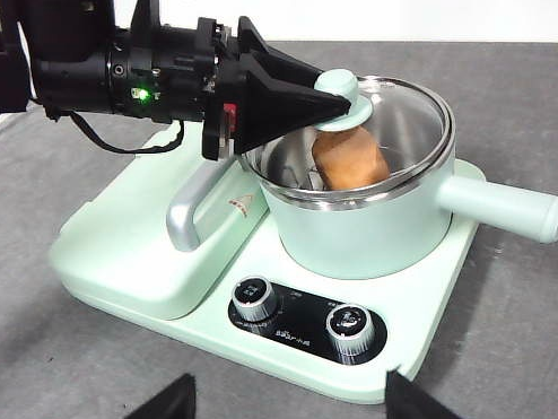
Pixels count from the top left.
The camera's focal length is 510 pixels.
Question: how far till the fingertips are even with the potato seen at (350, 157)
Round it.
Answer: 28cm.

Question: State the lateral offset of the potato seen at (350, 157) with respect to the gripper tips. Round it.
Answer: Right 5cm.

